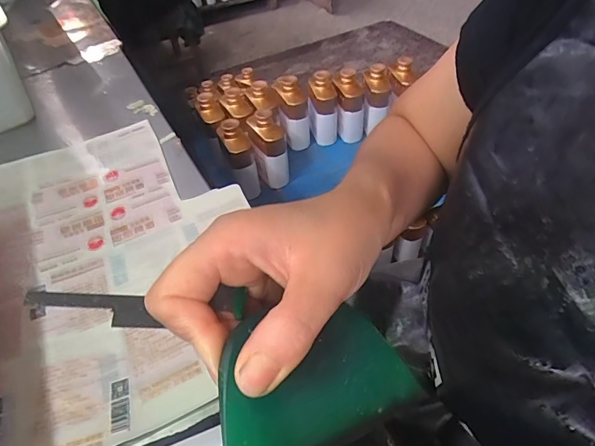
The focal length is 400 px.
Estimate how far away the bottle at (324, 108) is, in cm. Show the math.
Endpoints: (322, 70), (324, 146)
Real size ≈ 20.5 cm
Size in the image = √((324 - 322)² + (146 - 70)²) = 76 px
Depth = focal length × real size / size in the image = 400 × 20.5 / 76 = 107.9 cm
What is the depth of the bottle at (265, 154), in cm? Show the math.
Endpoints: (259, 110), (280, 188)
Real size ≈ 19.7 cm
Size in the image = √((280 - 259)² + (188 - 110)²) = 81 px
Depth = focal length × real size / size in the image = 400 × 19.7 / 81 = 97.3 cm
